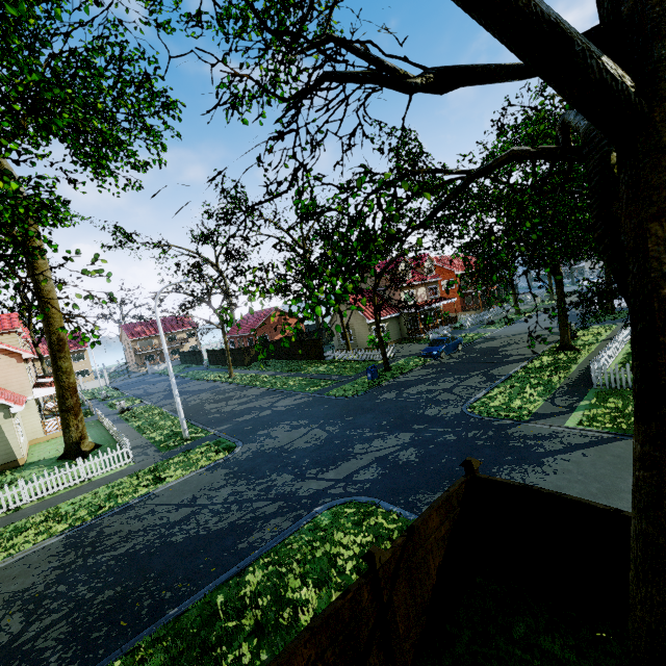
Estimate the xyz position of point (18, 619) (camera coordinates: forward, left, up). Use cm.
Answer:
(796, 752, -685)

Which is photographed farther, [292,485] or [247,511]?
[292,485]

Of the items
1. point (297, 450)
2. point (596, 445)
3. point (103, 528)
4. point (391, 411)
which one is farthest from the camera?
point (391, 411)

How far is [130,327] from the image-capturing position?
226 feet

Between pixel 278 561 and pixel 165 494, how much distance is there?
6.84 m

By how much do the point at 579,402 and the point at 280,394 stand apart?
59.4 ft

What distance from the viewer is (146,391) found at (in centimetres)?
3906

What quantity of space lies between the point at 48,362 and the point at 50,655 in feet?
220

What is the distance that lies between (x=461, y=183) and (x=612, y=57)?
214cm

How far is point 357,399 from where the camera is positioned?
2016 centimetres

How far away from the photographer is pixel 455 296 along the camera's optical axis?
1944 inches

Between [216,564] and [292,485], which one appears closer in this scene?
[216,564]

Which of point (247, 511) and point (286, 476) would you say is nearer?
point (247, 511)

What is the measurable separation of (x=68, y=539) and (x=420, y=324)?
3186 cm

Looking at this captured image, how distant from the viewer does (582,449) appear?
1044 centimetres

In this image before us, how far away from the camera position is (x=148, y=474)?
1498 cm

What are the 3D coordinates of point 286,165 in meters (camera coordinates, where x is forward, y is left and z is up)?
(9.34, 1.30, 4.69)

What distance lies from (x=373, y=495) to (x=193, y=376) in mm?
39712

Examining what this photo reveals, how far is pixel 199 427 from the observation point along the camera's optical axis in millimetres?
20672

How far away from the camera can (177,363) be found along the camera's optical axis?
61875 millimetres

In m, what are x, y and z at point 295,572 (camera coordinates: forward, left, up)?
(7.71, 0.88, -5.55)

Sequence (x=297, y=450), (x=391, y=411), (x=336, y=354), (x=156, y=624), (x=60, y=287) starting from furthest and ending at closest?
(x=336, y=354) → (x=391, y=411) → (x=297, y=450) → (x=60, y=287) → (x=156, y=624)

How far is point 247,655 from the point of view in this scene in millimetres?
5879
